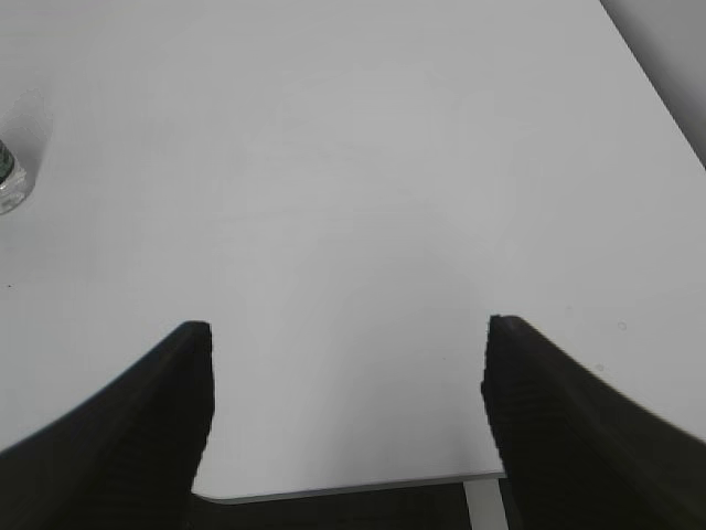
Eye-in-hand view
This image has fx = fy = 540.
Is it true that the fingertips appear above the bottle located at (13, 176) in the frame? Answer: no
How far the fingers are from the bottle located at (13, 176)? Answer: 41.9 centimeters
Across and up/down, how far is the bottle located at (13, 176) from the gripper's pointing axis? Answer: 26.1 centimeters left and 5.6 centimeters down
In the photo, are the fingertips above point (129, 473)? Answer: yes
